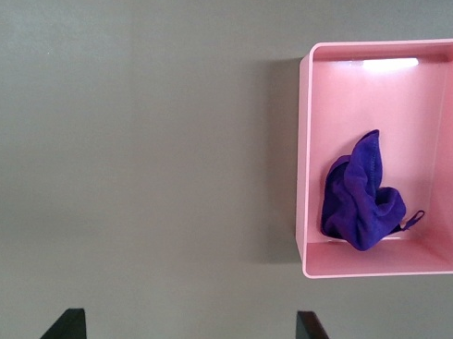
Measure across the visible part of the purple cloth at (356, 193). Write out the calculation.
Real size ~ 13.2 cm
Edge pixels: (338, 159), (381, 237)
Size in pixels = sqrt((381 - 338)**2 + (237 - 159)**2) = 89 px
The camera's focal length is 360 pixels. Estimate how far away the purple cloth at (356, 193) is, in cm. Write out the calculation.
Depth = focal length * real size / size in pixels = 360 * 13.2 / 89 = 53.4 cm
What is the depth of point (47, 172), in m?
0.576
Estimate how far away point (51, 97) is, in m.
0.544
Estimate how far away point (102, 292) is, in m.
0.637
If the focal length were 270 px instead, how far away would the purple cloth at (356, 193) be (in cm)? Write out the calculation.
Depth = focal length * real size / size in pixels = 270 * 13.2 / 89 = 40.0 cm
